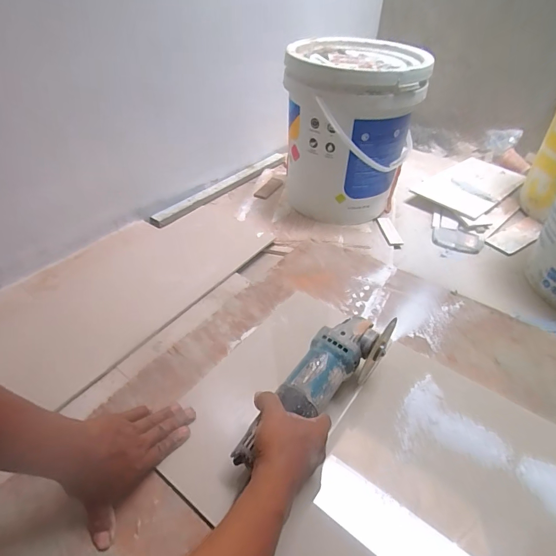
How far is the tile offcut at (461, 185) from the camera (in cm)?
107.9
